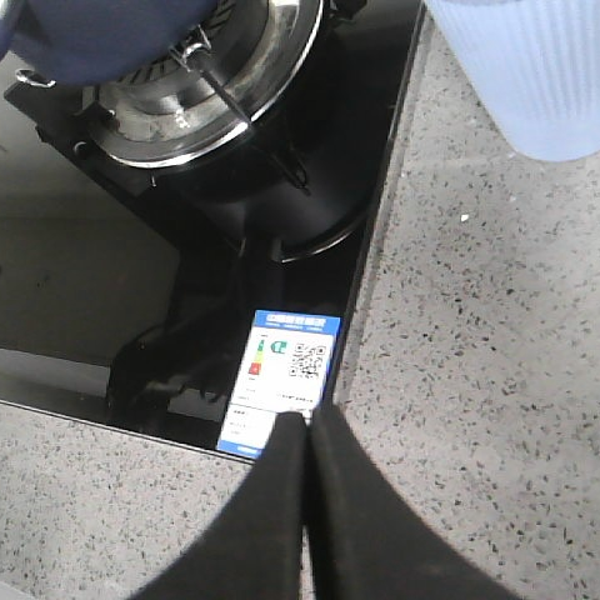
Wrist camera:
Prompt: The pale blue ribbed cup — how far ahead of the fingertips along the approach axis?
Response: Something like 11.2 centimetres.

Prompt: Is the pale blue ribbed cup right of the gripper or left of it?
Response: Right for the pale blue ribbed cup.

